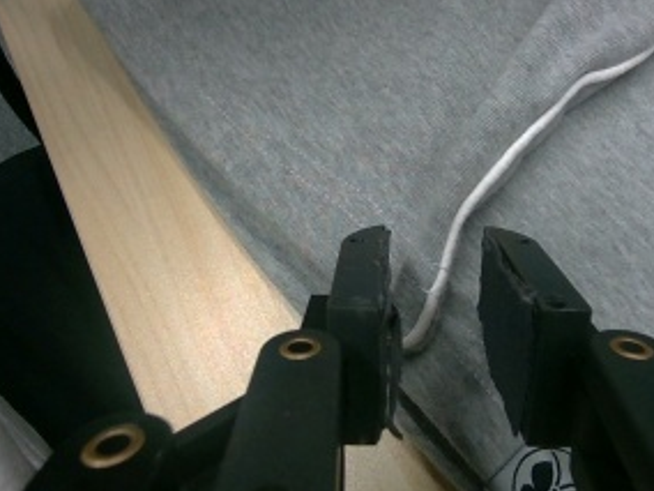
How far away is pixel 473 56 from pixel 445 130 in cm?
2.8

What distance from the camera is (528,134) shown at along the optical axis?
0.125 m

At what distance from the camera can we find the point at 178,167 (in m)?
0.152

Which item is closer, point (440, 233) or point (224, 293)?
point (440, 233)

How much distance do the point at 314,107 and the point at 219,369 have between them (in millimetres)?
76

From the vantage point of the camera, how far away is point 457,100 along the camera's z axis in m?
0.137

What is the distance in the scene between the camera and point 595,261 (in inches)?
4.29

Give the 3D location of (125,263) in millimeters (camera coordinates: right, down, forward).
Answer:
(-53, 5, 141)

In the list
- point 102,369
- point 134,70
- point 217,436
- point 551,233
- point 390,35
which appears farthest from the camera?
point 102,369

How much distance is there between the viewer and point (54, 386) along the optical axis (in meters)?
0.193

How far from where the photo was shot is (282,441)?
5.3 centimetres

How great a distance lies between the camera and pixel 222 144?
14.8 centimetres

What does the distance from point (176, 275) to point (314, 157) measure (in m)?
0.048

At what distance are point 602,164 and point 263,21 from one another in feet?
0.374

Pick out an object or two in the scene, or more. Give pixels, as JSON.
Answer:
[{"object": "thin white cord", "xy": [526, 141]}]

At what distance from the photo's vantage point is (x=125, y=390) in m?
0.189

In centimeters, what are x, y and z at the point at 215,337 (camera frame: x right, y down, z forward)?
(-2.7, 2.2, 12.6)

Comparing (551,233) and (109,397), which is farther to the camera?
(109,397)
